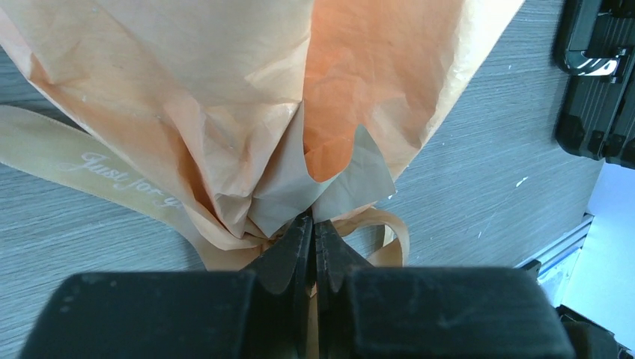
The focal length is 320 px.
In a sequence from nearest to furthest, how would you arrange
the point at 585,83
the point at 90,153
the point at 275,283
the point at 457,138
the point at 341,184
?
the point at 275,283
the point at 341,184
the point at 90,153
the point at 457,138
the point at 585,83

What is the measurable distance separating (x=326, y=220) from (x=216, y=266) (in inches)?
3.51

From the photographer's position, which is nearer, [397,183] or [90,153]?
[90,153]

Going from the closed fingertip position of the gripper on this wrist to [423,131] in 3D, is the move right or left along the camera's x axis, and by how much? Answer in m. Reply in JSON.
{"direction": "right", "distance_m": 0.046}

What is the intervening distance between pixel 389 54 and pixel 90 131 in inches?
5.05

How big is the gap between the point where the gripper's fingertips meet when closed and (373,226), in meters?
0.138

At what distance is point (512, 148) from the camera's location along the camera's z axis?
1.179 ft

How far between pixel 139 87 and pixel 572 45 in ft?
1.283

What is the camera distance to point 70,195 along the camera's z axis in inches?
5.85

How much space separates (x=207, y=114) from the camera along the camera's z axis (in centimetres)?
12.6

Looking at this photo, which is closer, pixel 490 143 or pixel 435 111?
pixel 435 111

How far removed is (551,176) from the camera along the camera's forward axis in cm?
44.8

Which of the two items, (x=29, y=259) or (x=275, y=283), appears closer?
(x=275, y=283)

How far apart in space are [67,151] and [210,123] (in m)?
0.068

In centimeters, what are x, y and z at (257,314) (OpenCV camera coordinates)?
(-0.7, 1.7, 4.0)

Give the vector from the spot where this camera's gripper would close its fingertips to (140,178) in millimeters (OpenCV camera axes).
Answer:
(-82, -19, 4)

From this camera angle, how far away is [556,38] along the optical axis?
0.330m

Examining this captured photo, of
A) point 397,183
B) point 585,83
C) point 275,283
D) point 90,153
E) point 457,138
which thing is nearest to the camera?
point 275,283

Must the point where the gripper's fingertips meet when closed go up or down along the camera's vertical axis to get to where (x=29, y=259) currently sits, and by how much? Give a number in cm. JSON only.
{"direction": "down", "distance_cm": 1.8}

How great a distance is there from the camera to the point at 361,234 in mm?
271

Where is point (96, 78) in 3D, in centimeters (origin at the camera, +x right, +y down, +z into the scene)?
(-9.2, -4.3, 13.4)

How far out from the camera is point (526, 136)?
367 mm

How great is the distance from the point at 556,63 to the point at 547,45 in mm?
28

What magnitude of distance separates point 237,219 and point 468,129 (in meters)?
0.249

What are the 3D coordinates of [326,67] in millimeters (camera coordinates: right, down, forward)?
(4, -51, 145)

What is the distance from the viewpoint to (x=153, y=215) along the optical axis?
0.163 meters

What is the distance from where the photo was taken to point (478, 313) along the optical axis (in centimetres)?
3.1
